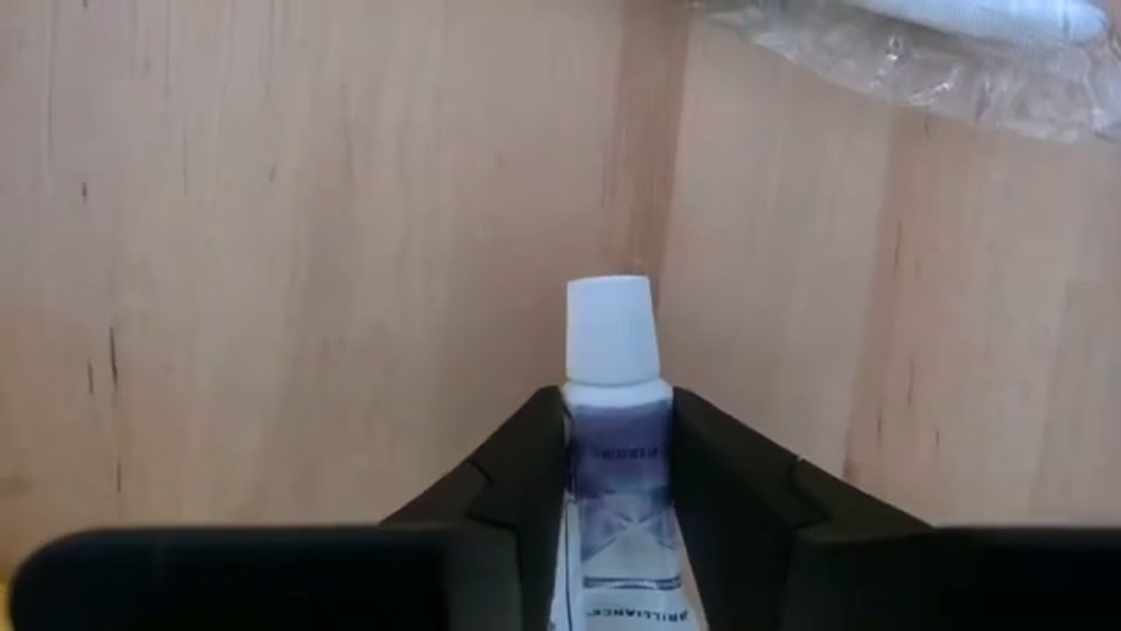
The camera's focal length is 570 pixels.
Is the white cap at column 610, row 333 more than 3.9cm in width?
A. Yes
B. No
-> B
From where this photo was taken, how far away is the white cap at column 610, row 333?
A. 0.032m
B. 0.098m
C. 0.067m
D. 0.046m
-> B
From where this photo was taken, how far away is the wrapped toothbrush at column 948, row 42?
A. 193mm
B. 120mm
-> B
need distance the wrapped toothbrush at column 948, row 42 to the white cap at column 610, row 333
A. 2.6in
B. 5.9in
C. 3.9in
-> C
